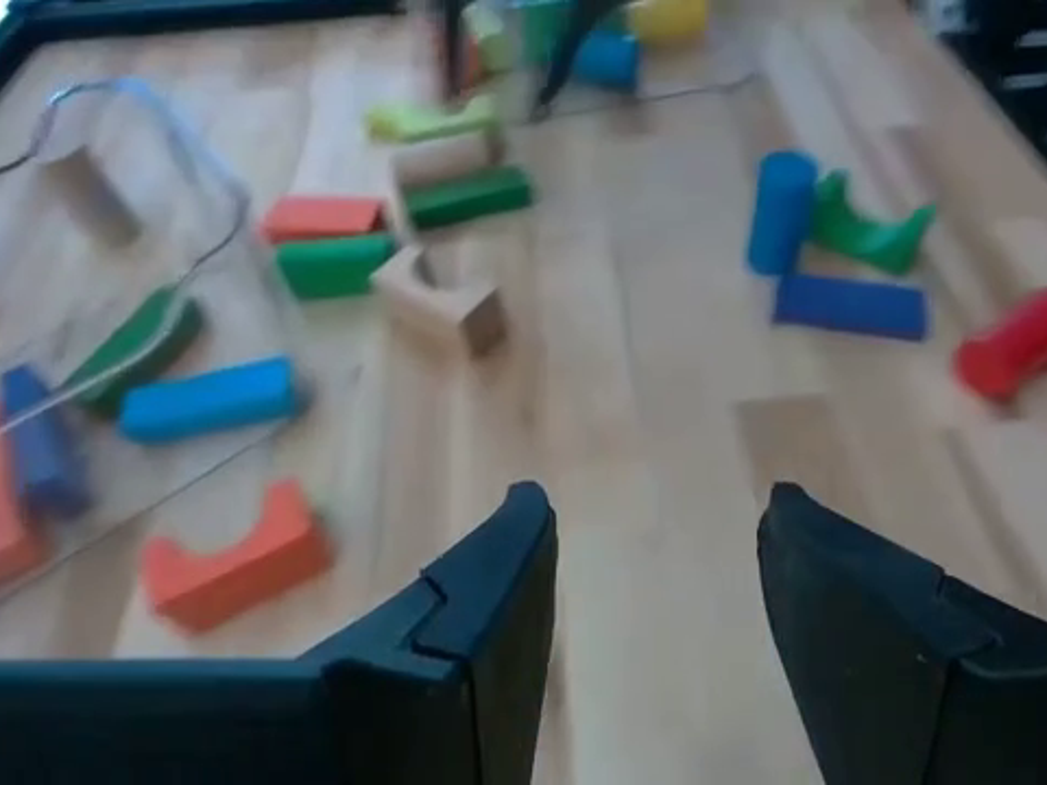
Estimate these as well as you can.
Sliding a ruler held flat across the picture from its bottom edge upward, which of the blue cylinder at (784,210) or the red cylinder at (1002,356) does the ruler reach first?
The red cylinder

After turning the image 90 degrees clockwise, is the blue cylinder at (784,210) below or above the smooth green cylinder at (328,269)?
Below

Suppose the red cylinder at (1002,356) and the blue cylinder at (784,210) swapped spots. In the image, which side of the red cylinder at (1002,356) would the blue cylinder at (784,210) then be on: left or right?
Right

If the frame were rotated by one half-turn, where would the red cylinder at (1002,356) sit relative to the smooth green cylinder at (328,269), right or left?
Left

